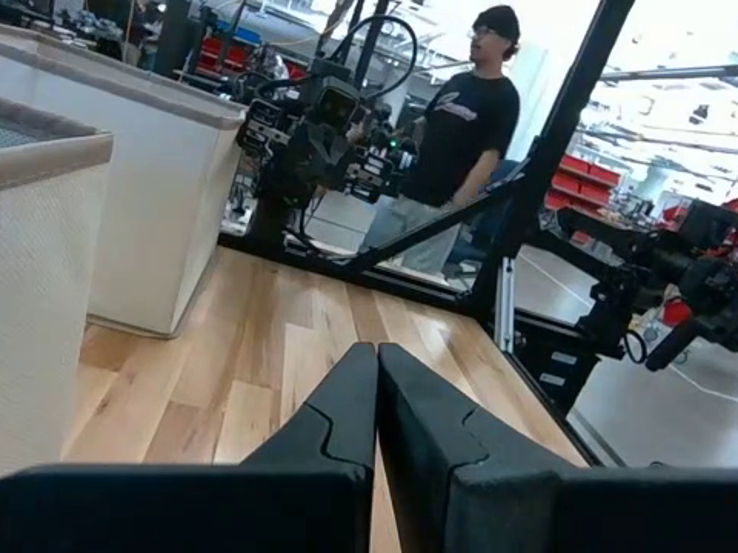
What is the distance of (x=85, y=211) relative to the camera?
17.0cm

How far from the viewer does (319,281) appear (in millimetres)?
738

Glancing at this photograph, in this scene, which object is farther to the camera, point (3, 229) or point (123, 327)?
point (123, 327)

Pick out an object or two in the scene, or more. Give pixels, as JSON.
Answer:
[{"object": "person", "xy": [455, 139]}]

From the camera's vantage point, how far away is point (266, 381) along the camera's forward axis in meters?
0.444

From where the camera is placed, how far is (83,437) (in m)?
0.307

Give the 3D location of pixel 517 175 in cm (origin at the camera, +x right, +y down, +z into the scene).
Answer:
(22.2, -15.2, 76.9)

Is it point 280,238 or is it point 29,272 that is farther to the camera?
point 280,238

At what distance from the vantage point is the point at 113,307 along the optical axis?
17.34 inches

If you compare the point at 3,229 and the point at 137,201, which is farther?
the point at 137,201

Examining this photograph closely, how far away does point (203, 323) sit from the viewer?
1.645 ft

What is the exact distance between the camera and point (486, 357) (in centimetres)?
69.1

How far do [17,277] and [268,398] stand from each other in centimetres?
30.7

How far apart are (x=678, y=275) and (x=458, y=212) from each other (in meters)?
0.360

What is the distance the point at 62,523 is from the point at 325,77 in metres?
0.645

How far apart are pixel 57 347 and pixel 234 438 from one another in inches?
8.02

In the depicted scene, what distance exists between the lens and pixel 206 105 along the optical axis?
0.655 m

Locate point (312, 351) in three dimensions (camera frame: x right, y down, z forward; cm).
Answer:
(-6.1, 8.0, 52.9)
